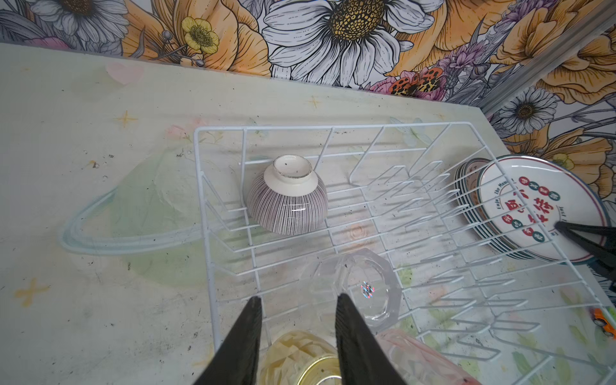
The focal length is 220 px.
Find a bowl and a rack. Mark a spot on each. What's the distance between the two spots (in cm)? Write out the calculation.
Bowl: pixel (287, 195), depth ~ 25.5 cm
Rack: pixel (491, 297), depth ~ 36.7 cm
Gap across the image ~ 37.8 cm
Depth gap = 36.7 - 25.5 = 11.2 cm
Distance = sqrt(gap across the image**2 + depth gap**2) = sqrt(37.8**2 + 11.2**2) = 39.4 cm
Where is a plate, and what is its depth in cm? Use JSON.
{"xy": [542, 178], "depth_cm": 46.7}
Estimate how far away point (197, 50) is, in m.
0.406
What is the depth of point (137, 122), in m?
0.322
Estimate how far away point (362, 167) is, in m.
0.415
